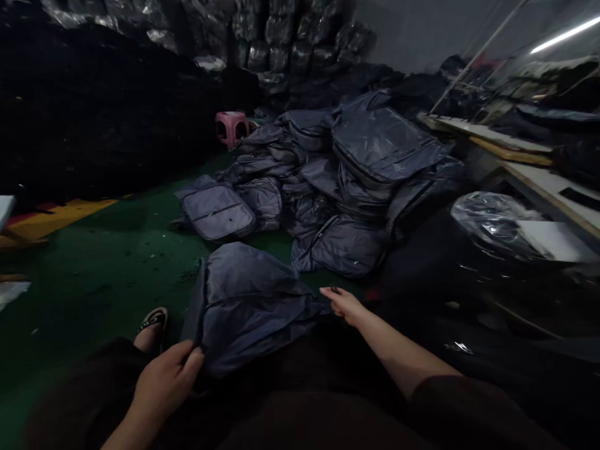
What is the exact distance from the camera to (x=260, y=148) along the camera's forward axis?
147.8cm

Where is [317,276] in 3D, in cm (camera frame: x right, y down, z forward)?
(8.8, 35.1, 102.5)

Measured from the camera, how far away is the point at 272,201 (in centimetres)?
119.7

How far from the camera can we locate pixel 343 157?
0.948 metres

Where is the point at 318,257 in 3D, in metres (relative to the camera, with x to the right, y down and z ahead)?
(0.100, 0.244, 1.141)

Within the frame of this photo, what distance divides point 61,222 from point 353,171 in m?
1.761

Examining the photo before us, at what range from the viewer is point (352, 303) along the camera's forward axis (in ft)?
1.496

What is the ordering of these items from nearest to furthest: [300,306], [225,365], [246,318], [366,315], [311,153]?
[225,365] → [246,318] → [366,315] → [300,306] → [311,153]

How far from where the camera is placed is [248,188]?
1388 millimetres

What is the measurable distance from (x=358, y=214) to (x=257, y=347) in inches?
39.11

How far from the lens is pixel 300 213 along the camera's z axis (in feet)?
3.974

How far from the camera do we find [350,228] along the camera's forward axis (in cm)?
115.2

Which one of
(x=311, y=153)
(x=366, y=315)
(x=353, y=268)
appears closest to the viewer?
(x=366, y=315)

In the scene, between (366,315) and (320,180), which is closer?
(366,315)

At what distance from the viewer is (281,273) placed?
513 mm

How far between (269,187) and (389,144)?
0.669m

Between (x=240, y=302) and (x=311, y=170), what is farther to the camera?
(x=311, y=170)

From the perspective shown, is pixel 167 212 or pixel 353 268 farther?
pixel 167 212

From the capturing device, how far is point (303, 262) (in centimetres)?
111.3

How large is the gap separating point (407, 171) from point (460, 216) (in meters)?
0.350

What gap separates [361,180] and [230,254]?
807 millimetres

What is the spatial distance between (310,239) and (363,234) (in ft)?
1.009

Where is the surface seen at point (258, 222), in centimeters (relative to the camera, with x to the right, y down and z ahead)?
(-26.1, -2.2, 119.7)
